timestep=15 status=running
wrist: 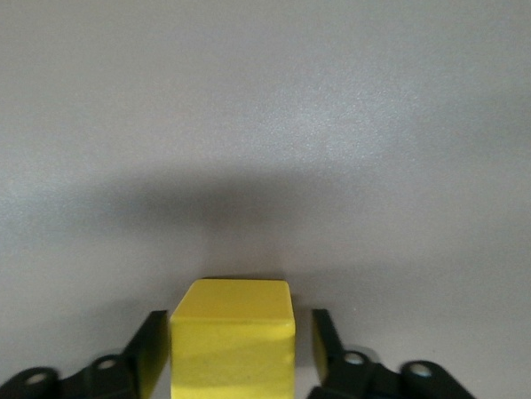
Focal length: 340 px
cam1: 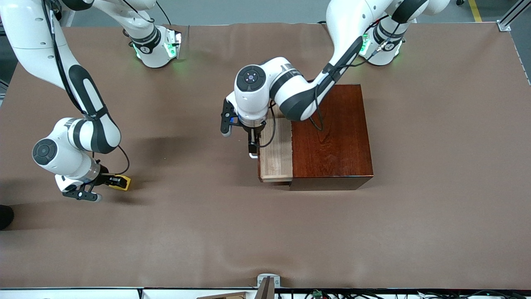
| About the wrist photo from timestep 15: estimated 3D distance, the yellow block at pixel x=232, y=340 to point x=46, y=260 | 116 millimetres |
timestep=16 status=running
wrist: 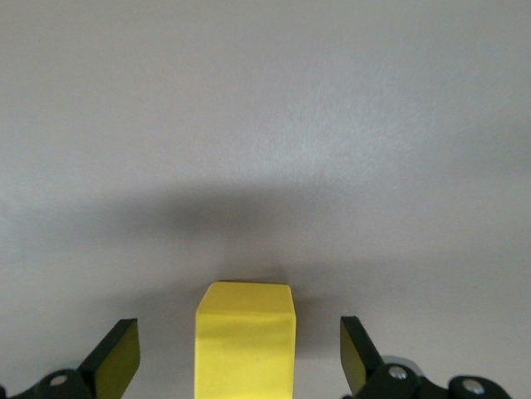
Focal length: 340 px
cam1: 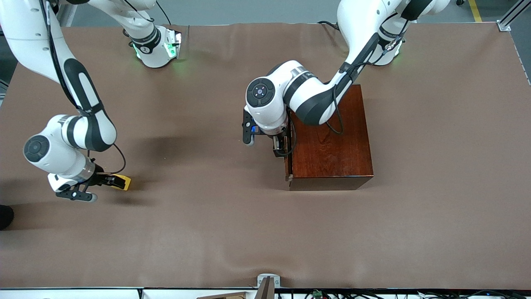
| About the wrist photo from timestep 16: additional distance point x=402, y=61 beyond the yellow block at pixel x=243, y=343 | 38 millimetres |
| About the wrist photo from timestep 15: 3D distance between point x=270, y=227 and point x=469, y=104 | 115 millimetres |
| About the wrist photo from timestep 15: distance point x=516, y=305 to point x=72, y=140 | 243 millimetres |
